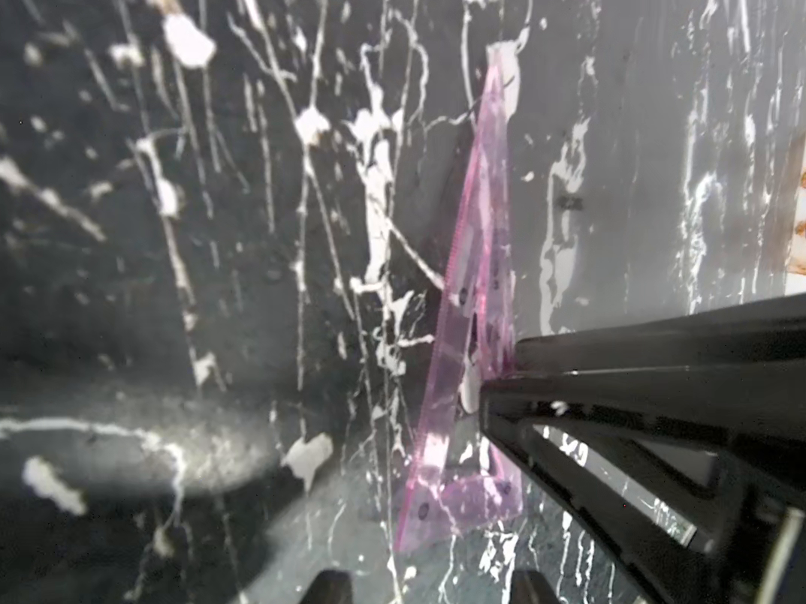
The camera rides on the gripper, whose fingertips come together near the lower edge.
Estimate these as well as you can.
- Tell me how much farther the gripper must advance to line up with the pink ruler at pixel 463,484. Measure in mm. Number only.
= 45
